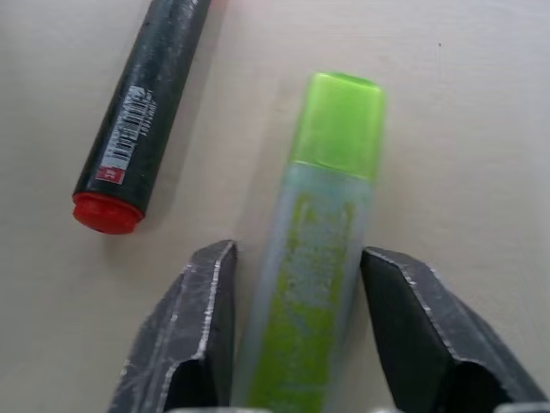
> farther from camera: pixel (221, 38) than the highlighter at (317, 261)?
Yes.
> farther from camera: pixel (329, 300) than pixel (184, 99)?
No.
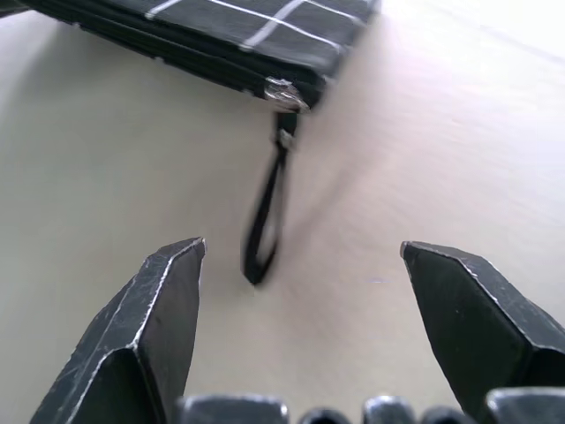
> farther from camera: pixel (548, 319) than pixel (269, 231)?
No.
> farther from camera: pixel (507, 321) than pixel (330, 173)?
No.
